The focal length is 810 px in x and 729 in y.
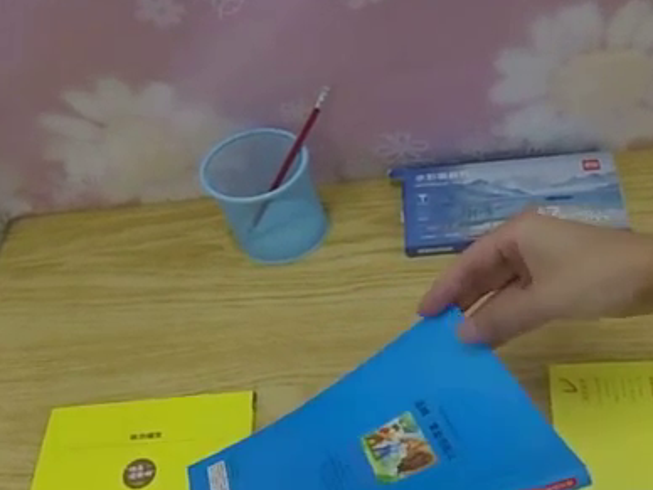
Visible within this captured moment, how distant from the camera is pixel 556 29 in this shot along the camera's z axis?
600 millimetres

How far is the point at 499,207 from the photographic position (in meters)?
0.673

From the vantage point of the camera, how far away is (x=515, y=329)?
1.578 feet

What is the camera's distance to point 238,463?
533mm

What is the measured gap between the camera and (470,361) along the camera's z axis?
50.5cm

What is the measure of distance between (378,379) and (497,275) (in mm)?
112

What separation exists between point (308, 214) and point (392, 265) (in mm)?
93

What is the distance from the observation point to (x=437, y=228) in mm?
674

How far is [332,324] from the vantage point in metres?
0.655

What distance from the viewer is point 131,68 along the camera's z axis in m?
0.643

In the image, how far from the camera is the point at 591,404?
546 mm

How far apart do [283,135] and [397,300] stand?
0.619 ft

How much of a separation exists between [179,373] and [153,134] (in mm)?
231

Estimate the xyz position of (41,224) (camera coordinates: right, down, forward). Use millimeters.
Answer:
(-287, -23, 829)

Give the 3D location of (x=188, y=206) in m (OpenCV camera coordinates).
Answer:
(-0.132, -0.042, 0.789)

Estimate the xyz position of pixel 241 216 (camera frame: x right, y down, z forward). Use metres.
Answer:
(-0.072, -0.027, 0.697)
